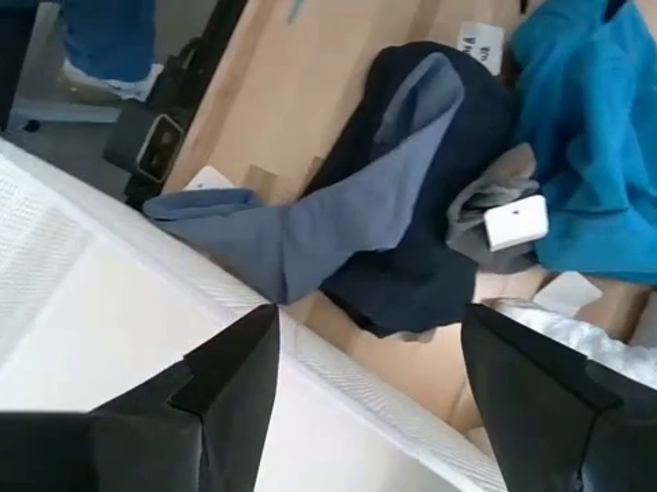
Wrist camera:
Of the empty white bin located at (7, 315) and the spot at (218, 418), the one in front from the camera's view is the spot at (218, 418).
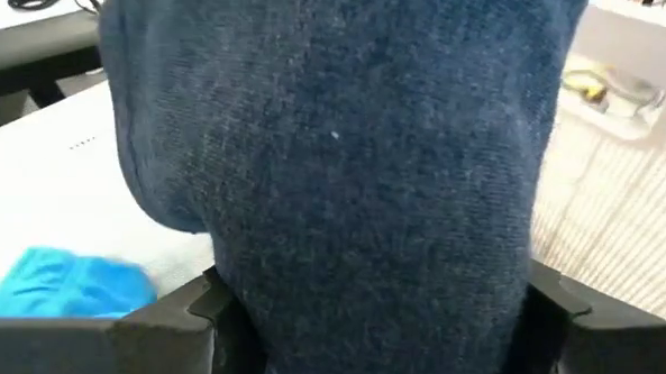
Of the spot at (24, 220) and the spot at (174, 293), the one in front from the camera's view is the spot at (174, 293).
